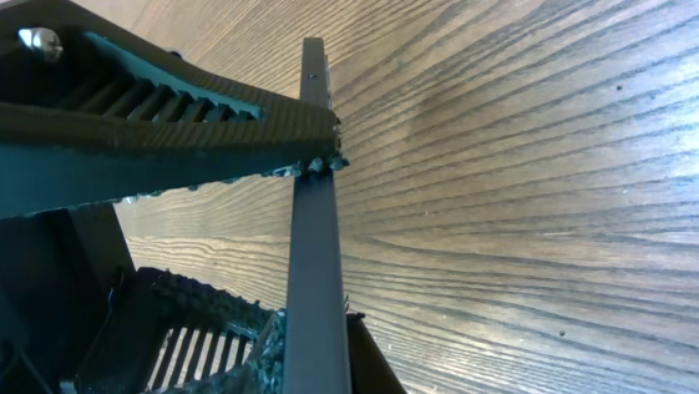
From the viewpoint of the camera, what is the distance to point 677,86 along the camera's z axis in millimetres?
146

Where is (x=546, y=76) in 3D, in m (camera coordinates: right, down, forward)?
(0.085, -0.052, 0.178)

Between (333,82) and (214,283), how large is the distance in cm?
27.5

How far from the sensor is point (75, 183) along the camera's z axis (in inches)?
2.43

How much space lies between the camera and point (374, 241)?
258 mm

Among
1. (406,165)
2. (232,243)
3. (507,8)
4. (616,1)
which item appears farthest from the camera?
(232,243)

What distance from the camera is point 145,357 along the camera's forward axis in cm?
12.9

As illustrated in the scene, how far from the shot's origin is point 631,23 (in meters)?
0.15

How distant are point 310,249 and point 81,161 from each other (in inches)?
1.60

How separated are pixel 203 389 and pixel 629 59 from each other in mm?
187

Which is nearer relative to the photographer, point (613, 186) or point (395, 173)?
point (613, 186)

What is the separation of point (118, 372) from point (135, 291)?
3.2 centimetres

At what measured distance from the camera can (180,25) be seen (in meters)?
0.51

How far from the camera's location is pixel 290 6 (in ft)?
1.05

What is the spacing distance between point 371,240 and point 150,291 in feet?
0.47

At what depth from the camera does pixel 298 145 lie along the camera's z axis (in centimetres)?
7.6

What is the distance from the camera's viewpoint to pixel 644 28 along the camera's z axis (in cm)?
15.2

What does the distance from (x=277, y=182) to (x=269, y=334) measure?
0.22 m

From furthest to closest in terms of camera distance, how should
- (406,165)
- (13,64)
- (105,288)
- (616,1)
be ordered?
(406,165) > (616,1) > (105,288) > (13,64)

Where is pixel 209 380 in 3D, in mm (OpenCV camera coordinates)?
(-41, 54, 118)

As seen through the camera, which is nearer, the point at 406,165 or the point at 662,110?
the point at 662,110

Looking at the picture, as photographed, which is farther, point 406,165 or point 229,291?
point 229,291

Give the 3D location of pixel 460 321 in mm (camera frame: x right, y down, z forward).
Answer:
(57, 64, 214)
